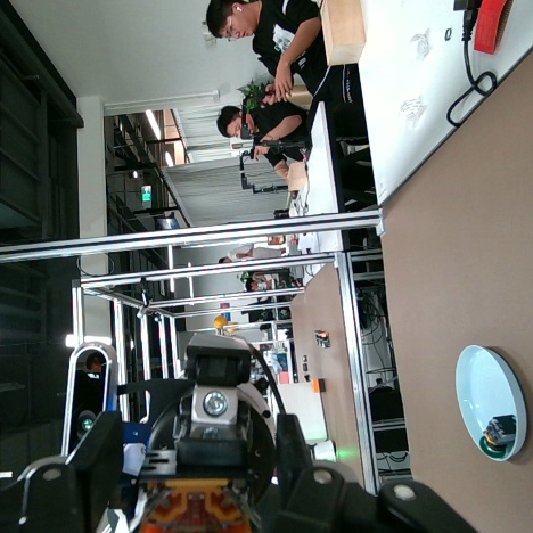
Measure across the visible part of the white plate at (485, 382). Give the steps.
True size ≈ 18.5 cm
Edges: (472, 345), (509, 457)
Apparent size = √((509 - 472)² + (457 - 345)²) = 118 px
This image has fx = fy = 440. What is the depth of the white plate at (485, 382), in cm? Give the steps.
Distance from the camera = focal length × true size / apparent size = 440 × 18.5 / 118 = 69.0 cm
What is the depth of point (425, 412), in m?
1.063
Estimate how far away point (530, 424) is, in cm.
64.6
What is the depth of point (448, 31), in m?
0.778
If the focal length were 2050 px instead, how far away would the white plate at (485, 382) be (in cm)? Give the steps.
Distance from the camera = focal length × true size / apparent size = 2050 × 18.5 / 118 = 321.4 cm
